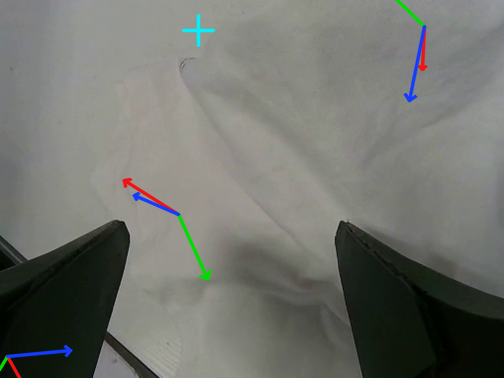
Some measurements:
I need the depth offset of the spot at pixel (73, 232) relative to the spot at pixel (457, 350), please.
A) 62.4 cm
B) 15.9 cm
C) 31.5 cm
C
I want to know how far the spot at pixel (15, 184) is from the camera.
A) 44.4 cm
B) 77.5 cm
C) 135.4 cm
A
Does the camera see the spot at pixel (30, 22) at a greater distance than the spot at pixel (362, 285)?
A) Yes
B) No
A
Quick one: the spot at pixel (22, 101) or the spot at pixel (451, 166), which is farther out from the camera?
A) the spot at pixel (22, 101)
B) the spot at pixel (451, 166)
A
